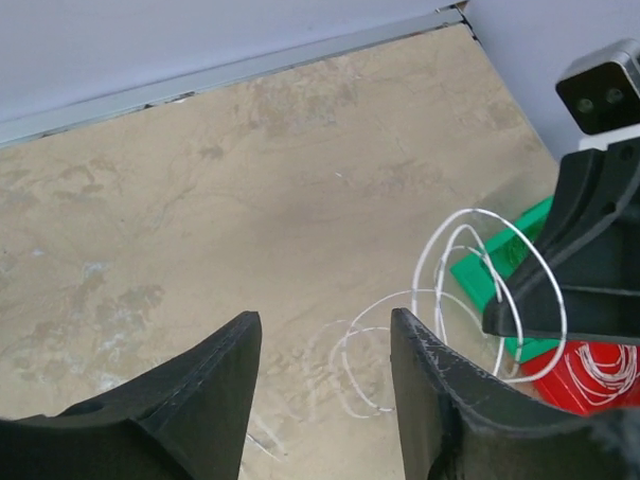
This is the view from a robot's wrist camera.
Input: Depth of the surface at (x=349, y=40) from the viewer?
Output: 22.8 inches from the camera.
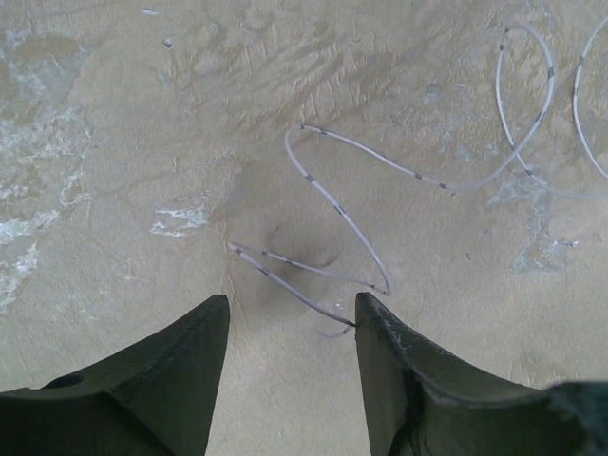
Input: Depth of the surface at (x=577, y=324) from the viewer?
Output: 8.3 inches from the camera.
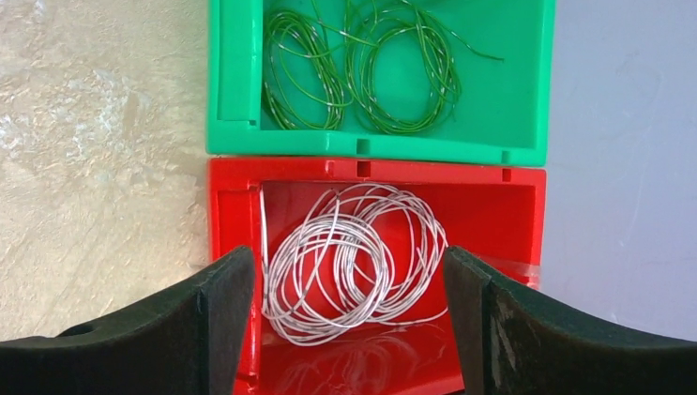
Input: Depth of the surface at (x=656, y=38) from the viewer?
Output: 11.0 inches from the camera.
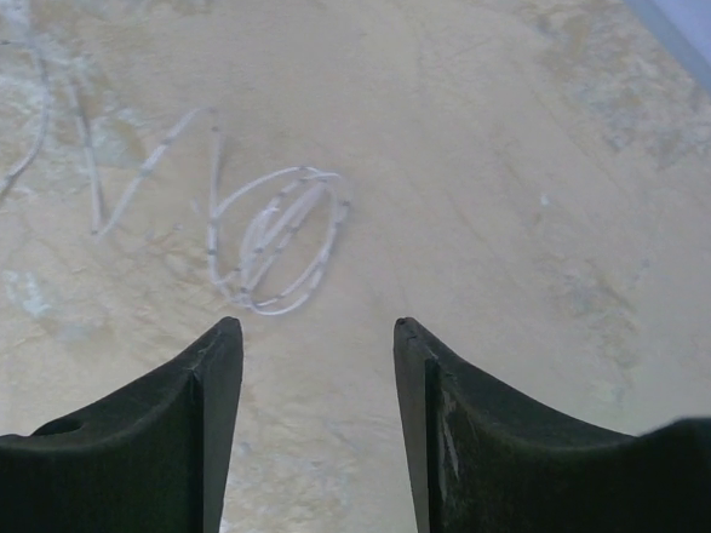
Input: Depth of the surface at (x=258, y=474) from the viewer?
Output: 10.4 inches from the camera.
